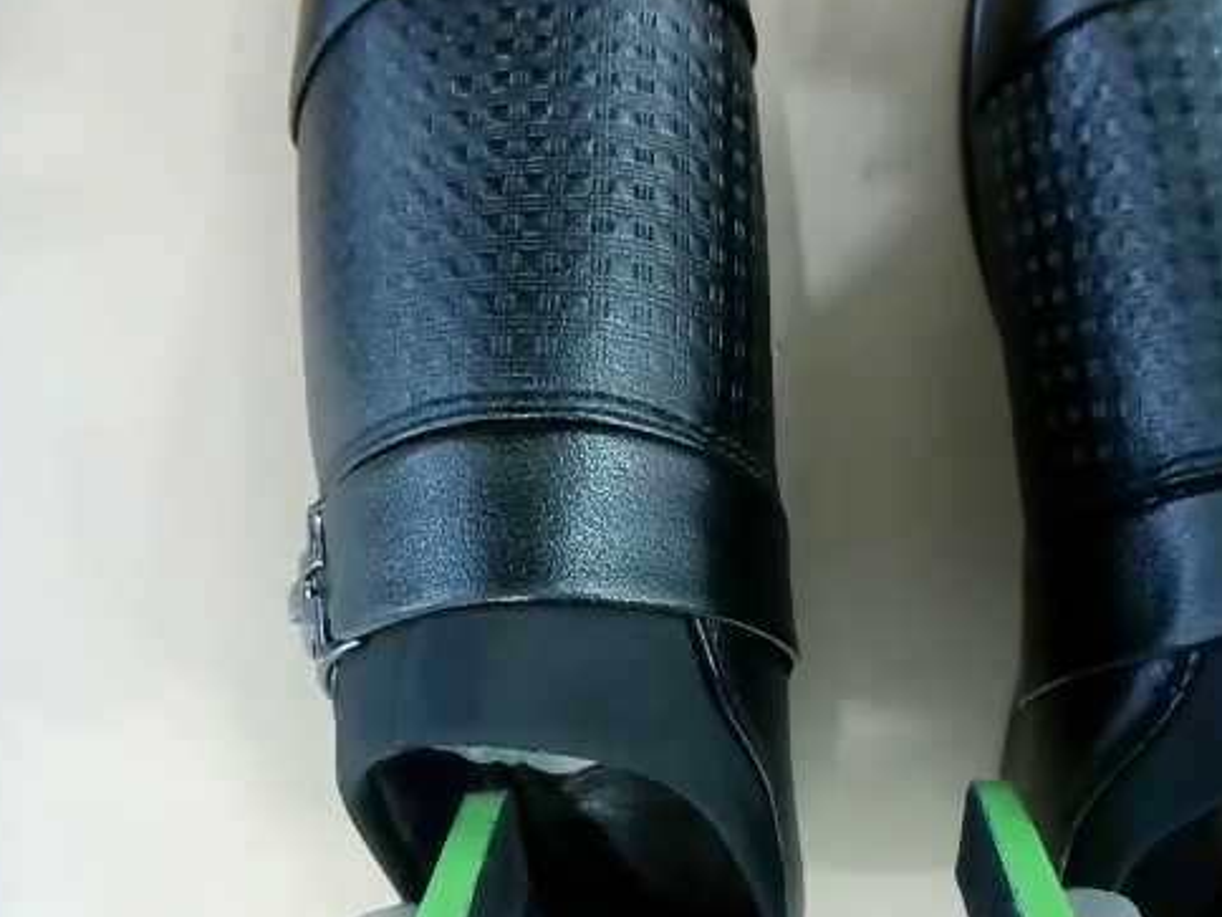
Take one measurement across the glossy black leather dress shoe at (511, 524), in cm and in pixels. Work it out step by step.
Actual span ≈ 6.7 cm
Edges: (315, 529), (784, 519)
Apparent span = sqrt((784 - 315)^2 + (529 - 519)^2) = 469 px
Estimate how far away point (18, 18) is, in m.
0.148
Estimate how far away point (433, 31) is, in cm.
11.4
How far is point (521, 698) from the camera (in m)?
0.104
